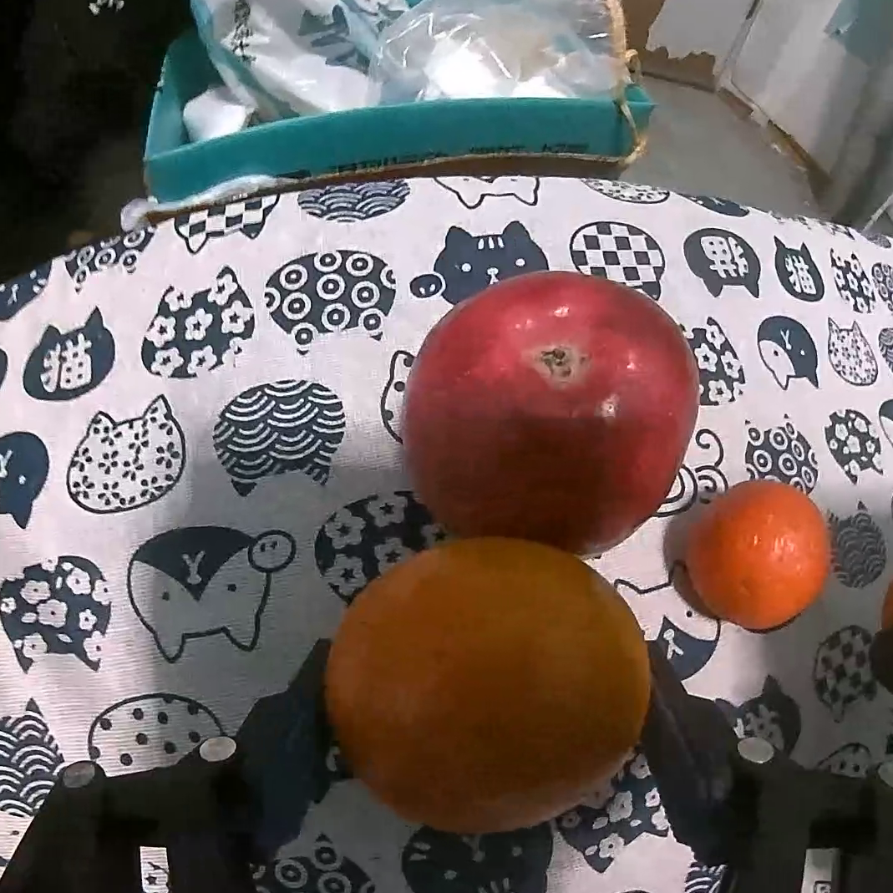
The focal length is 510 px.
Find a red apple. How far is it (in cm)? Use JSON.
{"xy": [550, 396], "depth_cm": 9.8}
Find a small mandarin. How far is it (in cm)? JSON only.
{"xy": [758, 552], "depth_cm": 12.3}
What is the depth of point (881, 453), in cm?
18.7
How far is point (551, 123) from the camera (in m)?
0.268
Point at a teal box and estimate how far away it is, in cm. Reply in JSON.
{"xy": [396, 139], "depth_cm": 24.8}
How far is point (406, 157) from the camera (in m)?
0.264
